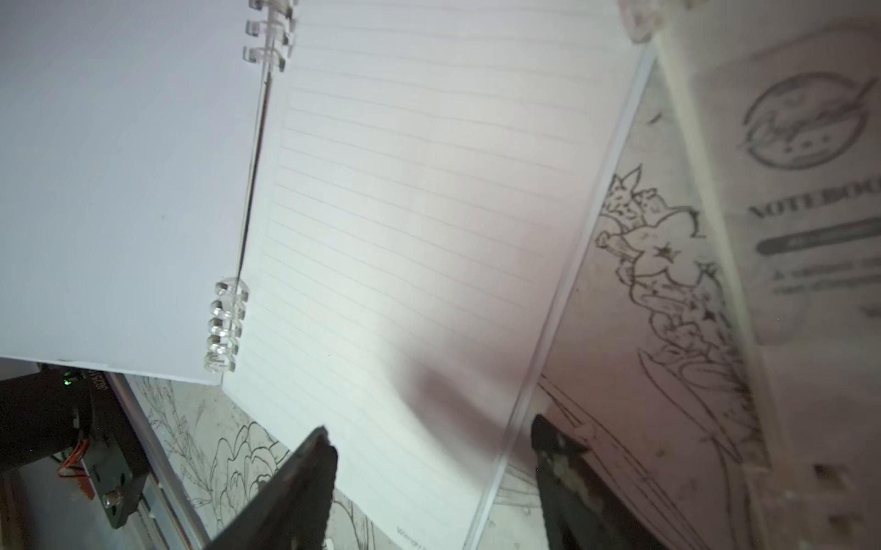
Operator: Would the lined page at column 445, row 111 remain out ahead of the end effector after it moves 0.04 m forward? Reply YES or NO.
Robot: YES
